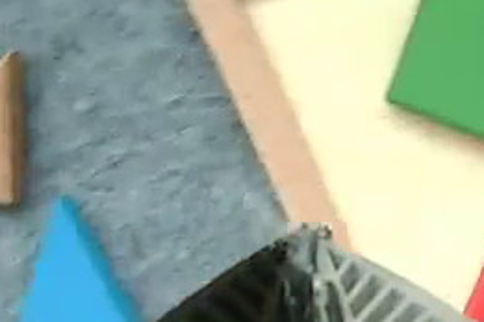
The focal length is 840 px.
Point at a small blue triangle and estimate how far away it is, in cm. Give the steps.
Location: (75, 309)
Edges: (30, 286), (140, 320)
Apparent size = sqrt((140 - 30)^2 + (320 - 286)^2) = 115 px
Real size: about 2.6 cm
Distance from the camera = focal length * real size / apparent size = 840 * 2.6 / 115 = 19.0 cm
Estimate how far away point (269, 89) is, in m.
0.179
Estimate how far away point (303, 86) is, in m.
0.185
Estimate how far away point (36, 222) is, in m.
0.197
